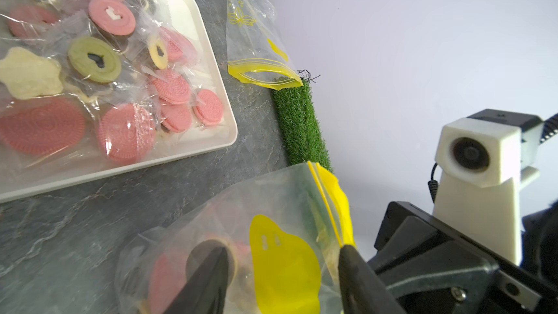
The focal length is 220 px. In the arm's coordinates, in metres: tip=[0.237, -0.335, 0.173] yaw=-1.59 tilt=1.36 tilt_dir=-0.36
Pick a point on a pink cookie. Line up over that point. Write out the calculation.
Pink cookie: pixel (112, 17)
Going straight down, the gripper lands at: (279, 259)
Offset right in the image ~ -0.097 m
Offset up in the image ~ 0.160 m
Image right, in the arm's axes = (cos(yaw), sin(yaw)) = (cos(-1.59), sin(-1.59)) = (-0.019, -1.000)
Image up, in the arm's axes = (-sin(yaw), cos(yaw)) = (1.000, -0.019)
Move = offset right * image right + offset up * image up = -0.097 * (-0.019, -1.000) + 0.160 * (1.000, -0.019) = (0.162, 0.094) m
New position = tip + move = (0.237, -0.335) + (0.162, 0.094) = (0.399, -0.241) m
Length of the move = sqrt(0.162**2 + 0.094**2) = 0.187 m
Already lined up (within 0.02 m)? 0.187 >= 0.02, so no
